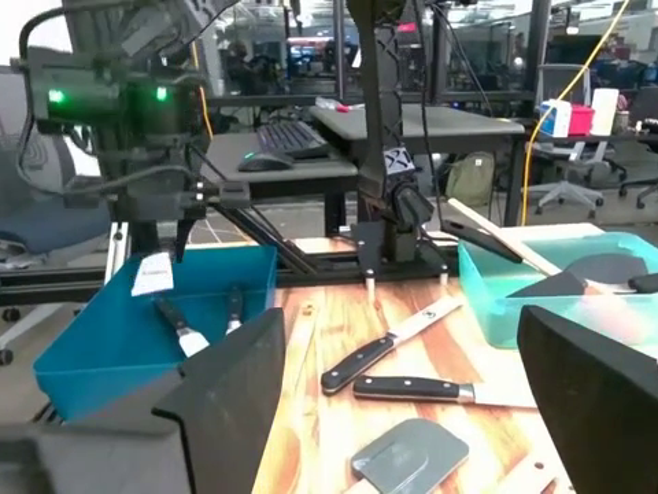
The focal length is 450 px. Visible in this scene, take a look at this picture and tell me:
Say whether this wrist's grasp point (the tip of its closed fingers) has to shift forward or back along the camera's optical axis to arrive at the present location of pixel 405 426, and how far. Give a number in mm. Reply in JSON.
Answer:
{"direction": "forward", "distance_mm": 272}

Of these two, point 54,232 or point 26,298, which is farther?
point 54,232

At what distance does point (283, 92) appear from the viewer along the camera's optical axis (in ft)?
12.81

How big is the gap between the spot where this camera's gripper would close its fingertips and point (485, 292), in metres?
0.40

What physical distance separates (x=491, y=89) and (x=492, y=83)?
0.06 m

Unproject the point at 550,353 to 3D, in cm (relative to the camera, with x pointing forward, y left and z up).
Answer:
(8.7, -4.5, -2.2)

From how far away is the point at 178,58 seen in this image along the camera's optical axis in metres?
0.45

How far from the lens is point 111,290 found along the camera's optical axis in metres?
0.53

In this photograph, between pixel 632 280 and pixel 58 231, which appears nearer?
pixel 632 280

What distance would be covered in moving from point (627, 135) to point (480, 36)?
1.79 m

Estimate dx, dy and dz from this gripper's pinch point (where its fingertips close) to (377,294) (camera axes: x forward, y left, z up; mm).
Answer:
(507, -48, -47)

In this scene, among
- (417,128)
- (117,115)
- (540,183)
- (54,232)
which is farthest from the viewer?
(540,183)

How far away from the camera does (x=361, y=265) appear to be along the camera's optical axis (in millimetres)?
652

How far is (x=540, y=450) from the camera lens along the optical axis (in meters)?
0.35

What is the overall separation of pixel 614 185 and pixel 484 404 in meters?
4.07

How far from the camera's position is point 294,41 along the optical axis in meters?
3.79

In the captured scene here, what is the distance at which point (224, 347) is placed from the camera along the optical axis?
0.274 feet

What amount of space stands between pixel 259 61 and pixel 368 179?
3.59 metres

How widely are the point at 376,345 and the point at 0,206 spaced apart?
228.1 centimetres

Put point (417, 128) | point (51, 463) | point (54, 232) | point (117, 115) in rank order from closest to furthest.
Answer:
point (51, 463) → point (117, 115) → point (417, 128) → point (54, 232)

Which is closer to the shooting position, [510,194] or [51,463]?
[51,463]

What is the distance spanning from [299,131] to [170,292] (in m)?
0.88

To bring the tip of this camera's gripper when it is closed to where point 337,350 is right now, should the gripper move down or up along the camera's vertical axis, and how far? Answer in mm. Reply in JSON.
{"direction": "down", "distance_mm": 97}

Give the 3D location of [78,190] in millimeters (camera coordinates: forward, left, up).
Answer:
(468, 250, 57)

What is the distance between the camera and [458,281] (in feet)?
2.07

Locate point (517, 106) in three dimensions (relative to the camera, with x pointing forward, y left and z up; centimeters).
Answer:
(337.2, -148.9, 110.9)

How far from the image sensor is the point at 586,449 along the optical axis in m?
0.08
